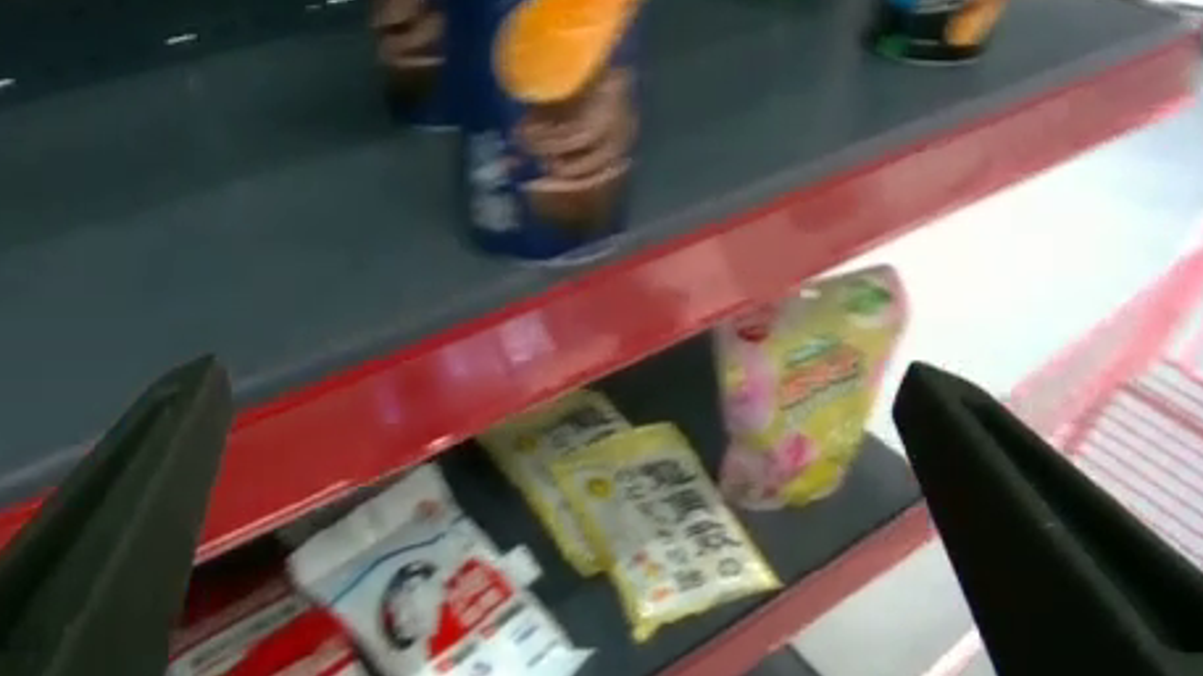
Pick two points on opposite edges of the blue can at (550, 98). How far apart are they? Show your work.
Physical span ≈ 6.2 cm
Edges: (459, 94), (638, 103)
Span in the image = √((638 - 459)² + (103 - 94)²) = 179 px
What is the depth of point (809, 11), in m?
0.52
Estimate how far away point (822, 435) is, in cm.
73.8
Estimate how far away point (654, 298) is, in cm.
34.8
